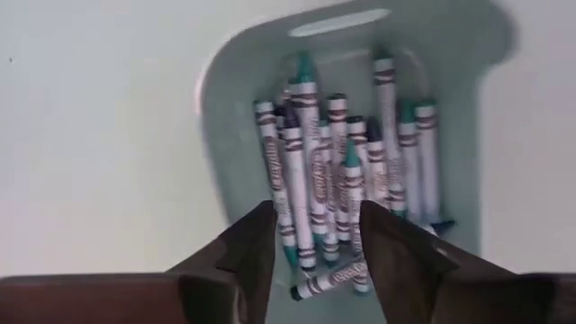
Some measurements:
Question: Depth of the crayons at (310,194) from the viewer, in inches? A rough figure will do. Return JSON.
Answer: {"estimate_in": 6}

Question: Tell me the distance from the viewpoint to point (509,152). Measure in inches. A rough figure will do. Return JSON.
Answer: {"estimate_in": 6}

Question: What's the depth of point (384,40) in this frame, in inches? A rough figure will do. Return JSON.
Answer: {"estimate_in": 5}

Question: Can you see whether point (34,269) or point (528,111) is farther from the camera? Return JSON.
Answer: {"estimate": "point (34,269)"}

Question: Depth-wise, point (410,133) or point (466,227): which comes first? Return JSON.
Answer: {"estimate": "point (410,133)"}

